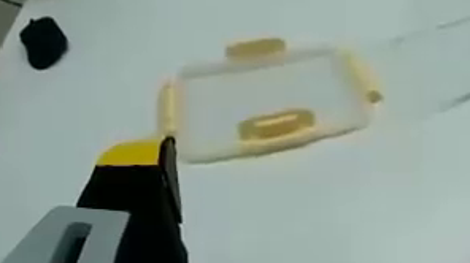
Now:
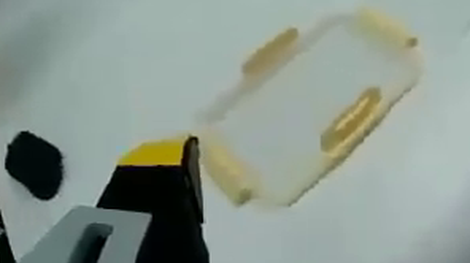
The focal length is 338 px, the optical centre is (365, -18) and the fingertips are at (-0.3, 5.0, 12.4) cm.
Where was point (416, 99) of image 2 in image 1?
[350, 142]
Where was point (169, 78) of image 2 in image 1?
[176, 35]
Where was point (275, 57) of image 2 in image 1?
[258, 56]
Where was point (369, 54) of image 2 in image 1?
[333, 89]
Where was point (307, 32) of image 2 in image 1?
[295, 50]
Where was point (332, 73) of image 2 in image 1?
[294, 89]
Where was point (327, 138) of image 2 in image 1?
[245, 128]
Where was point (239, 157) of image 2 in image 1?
[185, 112]
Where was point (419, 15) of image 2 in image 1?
[402, 79]
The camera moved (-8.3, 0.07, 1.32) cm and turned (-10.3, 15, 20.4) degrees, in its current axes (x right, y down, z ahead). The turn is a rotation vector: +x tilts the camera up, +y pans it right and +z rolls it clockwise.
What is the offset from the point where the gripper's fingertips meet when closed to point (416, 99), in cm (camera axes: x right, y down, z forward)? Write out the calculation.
In image 1: (350, 142)
Lens distortion: noticeable, but triangulation still works here
With the camera's turn undone = (350, 142) rotated by (10.3, -15, -20.4) degrees = (309, 87)
Disparity in x = 309 - 416 = -107 px
Pixels from centre = 309 - 365 = -56 px
Depth = (focal length * move right - pixels from centre * move ahead) / disparity = (338 * (-8.3) - (-56) * 1.32) / (-107) = (-2805.4 - (-73.92)) / (-107) = -2731.48 / (-107) = 25.5 cm
Right of the camera ≈ 4.1 cm
Down from the camera ≈ 9.3 cm
Offset = (right, down, depth) - fingertips = (4.1, 9.3, 25.5) - (-0.3, 5.0, 12.4) = (4.4, 4.3, 13.1) cm
Is that point where the fingertips would close? no
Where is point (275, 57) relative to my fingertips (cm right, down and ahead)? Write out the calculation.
In image 1: (258, 56)
Lens distortion: small
With the camera's turn undone = (258, 56) rotated by (10.3, -15, -20.4) degrees = (183, 51)
Disparity in x = 183 - 275 = -92 px
Pixels from centre = 183 - 365 = -182 px
Depth = (focal length * move right - pixels from centre * move ahead) / disparity = (338 * (-8.3) - (-182) * 1.32) / (-92) = (-2805.4 - (-240.24)) / (-92) = -2565.16 / (-92) = 27.9 cm
Right of the camera ≈ -7.7 cm
Down from the camera ≈ 6.5 cm
Offset = (right, down, depth) - fingertips = (-7.7, 6.5, 27.9) - (-0.3, 5.0, 12.4) = (-7.4, 1.5, 15.5) cm
Is that point where the fingertips would close? no
